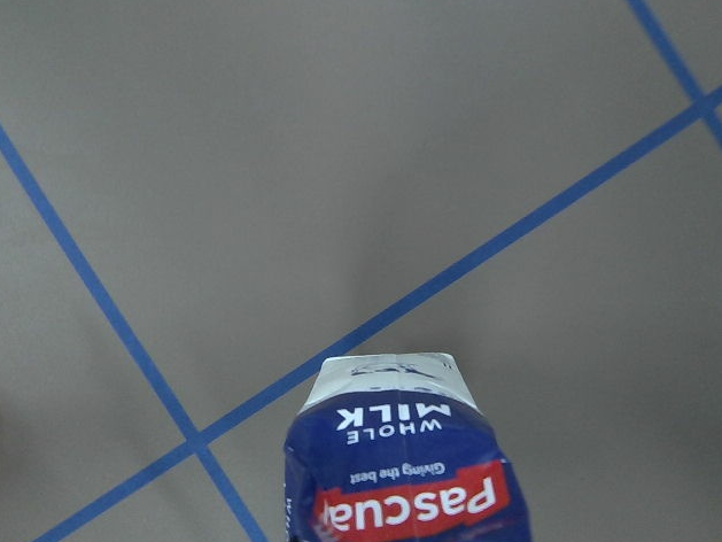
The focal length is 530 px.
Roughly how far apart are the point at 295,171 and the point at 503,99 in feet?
0.473

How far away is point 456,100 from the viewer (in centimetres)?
35.1

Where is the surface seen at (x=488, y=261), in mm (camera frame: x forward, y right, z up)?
(351, 84, 6)

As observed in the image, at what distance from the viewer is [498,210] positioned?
35.1 cm

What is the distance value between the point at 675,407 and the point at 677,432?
0.017 metres

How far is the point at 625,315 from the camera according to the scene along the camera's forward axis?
13.70 inches

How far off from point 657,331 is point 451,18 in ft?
0.800

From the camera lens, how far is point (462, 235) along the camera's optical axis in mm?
352

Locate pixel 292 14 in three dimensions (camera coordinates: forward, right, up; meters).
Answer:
(0.355, -0.046, 0.170)

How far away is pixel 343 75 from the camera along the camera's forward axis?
354 mm

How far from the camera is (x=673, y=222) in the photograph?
1.135ft

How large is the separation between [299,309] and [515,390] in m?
0.153

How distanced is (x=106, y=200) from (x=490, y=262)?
0.261 m

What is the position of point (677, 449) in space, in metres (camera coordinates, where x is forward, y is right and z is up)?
(0.347, 0.207, -0.117)

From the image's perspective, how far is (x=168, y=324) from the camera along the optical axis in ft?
1.183

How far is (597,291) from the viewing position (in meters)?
0.349

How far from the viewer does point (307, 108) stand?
1.165ft
